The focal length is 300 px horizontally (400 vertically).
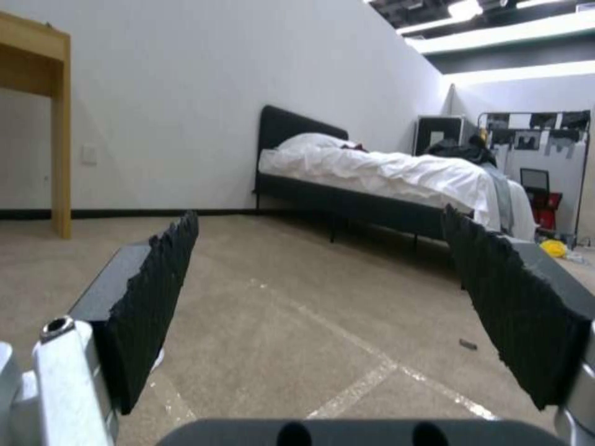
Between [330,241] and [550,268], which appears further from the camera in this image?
[330,241]

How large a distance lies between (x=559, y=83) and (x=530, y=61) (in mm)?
737

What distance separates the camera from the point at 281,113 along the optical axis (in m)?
3.12

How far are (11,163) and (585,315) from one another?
2409 millimetres

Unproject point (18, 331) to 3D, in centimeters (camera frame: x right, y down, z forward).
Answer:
(-77.5, 22.9, 83.3)

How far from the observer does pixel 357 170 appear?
220.2cm

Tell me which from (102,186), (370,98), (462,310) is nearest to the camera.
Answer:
(462,310)

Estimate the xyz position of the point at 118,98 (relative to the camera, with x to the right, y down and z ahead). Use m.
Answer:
(-1.244, -0.648, 2.090)

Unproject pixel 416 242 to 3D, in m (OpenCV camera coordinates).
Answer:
(1.050, 0.135, 2.639)

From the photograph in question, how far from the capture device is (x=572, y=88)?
475.1cm

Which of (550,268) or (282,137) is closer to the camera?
(550,268)

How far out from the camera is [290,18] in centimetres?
309.4

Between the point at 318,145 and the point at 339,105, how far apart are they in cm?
122.9

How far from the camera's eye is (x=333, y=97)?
3712mm

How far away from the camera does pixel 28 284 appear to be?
1084 mm

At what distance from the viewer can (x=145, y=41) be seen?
2159 millimetres

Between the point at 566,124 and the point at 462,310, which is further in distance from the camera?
the point at 566,124

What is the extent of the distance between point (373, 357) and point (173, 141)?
6.732 feet

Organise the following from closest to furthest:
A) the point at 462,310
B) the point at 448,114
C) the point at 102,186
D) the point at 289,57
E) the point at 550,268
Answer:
the point at 550,268 → the point at 462,310 → the point at 102,186 → the point at 289,57 → the point at 448,114

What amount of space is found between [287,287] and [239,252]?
0.50 meters

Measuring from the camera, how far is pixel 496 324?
9.9cm

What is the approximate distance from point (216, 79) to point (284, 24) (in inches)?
36.62

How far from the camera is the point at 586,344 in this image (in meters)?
0.07
